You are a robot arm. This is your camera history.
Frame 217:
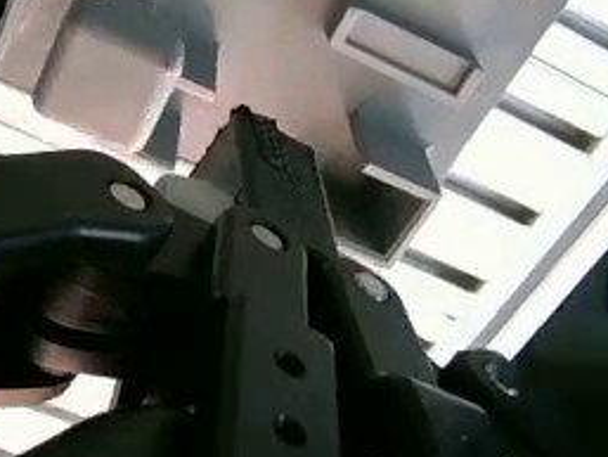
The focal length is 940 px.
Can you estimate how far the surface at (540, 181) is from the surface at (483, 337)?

The distance from the surface at (483, 337) to the surface at (540, 181) is 84 mm.

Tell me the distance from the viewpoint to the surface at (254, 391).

The depth of the surface at (254, 391) is 89 mm.

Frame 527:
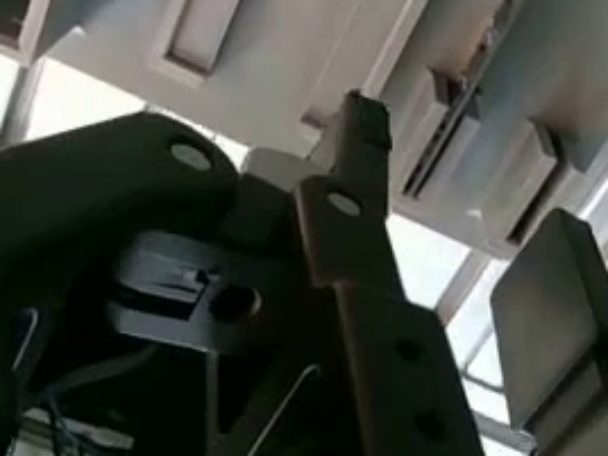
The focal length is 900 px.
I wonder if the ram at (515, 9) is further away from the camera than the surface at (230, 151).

No.

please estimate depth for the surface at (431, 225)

From the viewpoint of this photo, the surface at (431, 225) is 299 mm away.

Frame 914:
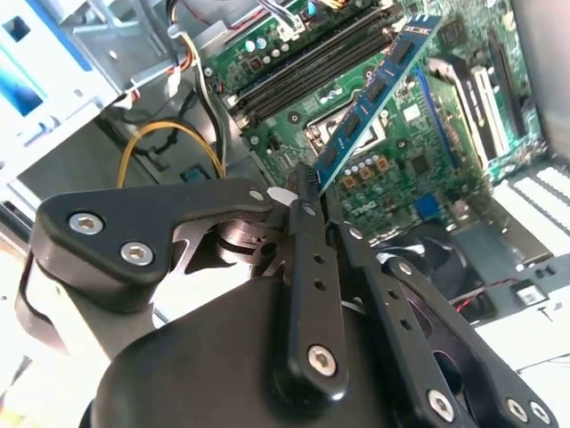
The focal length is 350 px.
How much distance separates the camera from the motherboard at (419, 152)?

The image puts the motherboard at (419, 152) at a depth of 342 mm.

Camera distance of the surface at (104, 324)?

The image puts the surface at (104, 324) at a depth of 69 mm.

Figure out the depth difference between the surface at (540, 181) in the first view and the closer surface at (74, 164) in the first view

The front-to-back separation from the surface at (74, 164) in the first view back to the surface at (540, 181) in the first view is 291 mm.

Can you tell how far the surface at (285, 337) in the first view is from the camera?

The camera is separated from the surface at (285, 337) in the first view by 101 mm.

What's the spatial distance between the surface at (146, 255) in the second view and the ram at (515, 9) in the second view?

A string stretched from the surface at (146, 255) in the second view to the ram at (515, 9) in the second view would measure 180 mm.

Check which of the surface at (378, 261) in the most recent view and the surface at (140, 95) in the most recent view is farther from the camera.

Depth comparison of the surface at (378, 261) in the most recent view and the surface at (140, 95) in the most recent view: the farther is the surface at (140, 95) in the most recent view.

